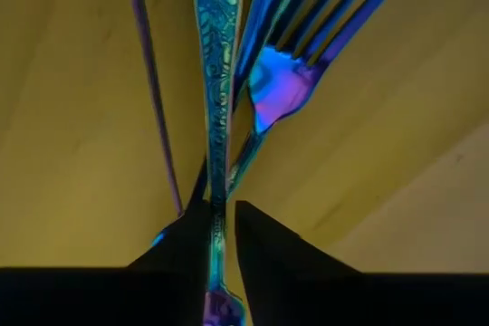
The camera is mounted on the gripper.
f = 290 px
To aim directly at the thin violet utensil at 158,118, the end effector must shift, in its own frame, up.
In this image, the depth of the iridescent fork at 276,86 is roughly 9.7 centimetres.
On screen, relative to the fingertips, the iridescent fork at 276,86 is higher.
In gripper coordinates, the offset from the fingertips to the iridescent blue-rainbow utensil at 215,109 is 0.6 centimetres to the left, 4.1 centimetres up and 0.4 centimetres back.
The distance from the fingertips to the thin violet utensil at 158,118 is 4.5 centimetres.
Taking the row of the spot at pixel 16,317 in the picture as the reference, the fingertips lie above it.
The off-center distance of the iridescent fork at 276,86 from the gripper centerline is 1.5 centimetres to the right.
